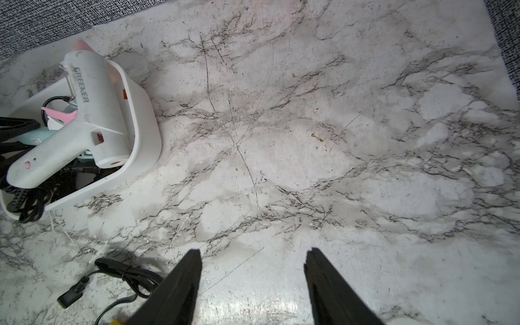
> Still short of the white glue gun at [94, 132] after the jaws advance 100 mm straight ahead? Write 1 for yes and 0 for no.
1
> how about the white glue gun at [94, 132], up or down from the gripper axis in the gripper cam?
up
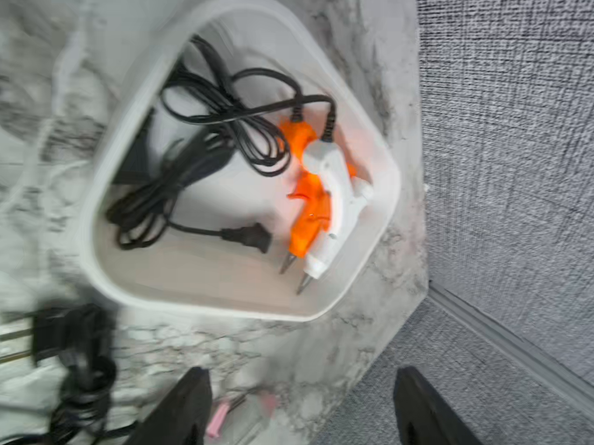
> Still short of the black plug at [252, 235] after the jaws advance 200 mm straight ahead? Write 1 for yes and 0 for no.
0
